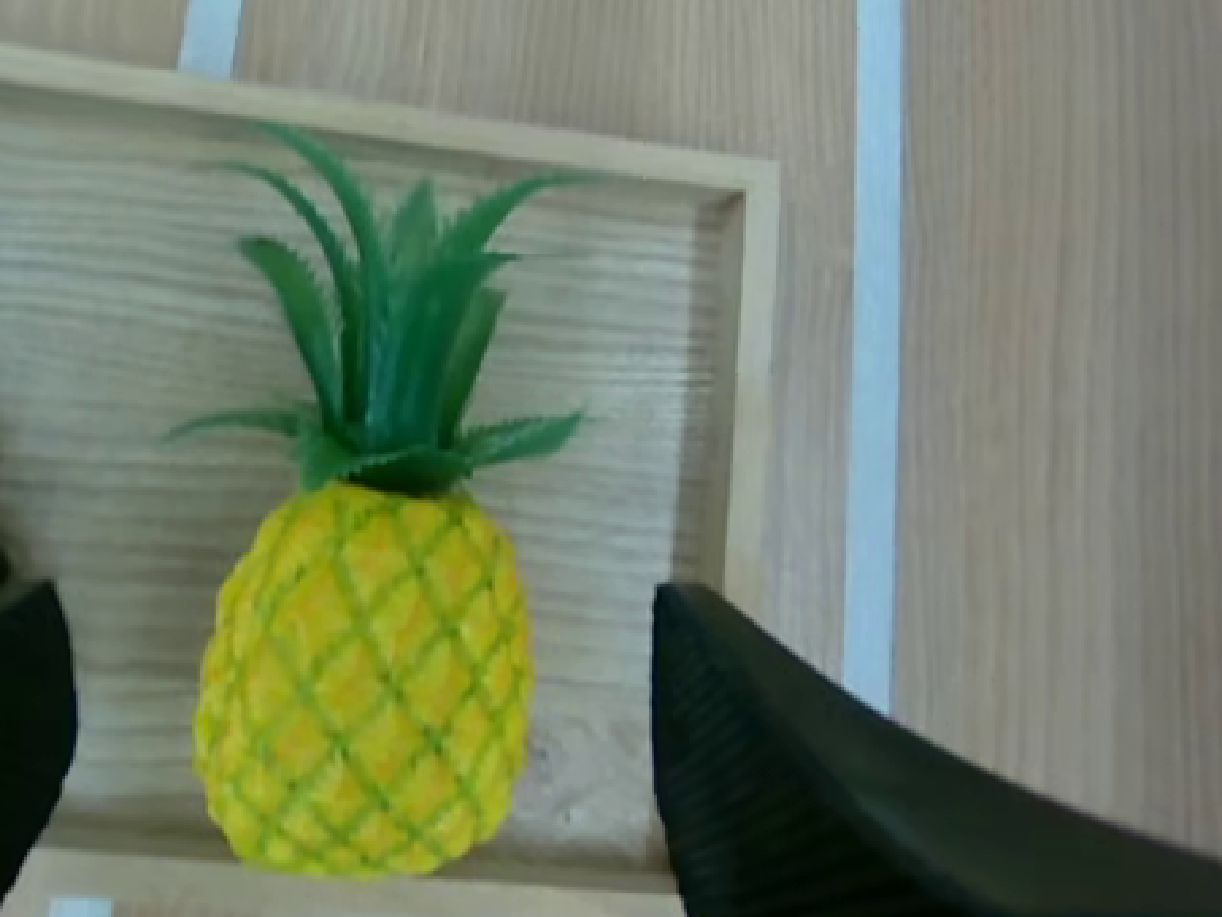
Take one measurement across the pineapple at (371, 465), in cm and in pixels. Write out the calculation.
Real size ≈ 12.1 cm
Edges: (308, 872), (415, 188)
Size in the image = √((415 - 308)² + (872 - 188)²) = 692 px
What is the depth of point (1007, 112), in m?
0.265
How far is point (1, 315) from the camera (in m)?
0.219
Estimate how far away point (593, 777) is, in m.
0.218
